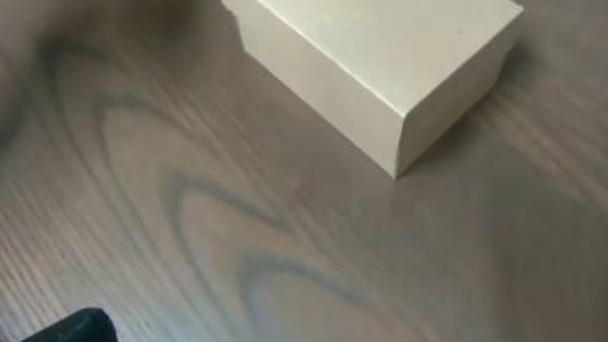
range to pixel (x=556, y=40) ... 46.5 centimetres
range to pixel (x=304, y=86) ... 43.2 centimetres
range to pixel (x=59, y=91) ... 48.8 centimetres
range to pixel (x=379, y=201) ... 41.0 centimetres
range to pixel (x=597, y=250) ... 37.4 centimetres
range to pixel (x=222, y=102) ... 46.6 centimetres
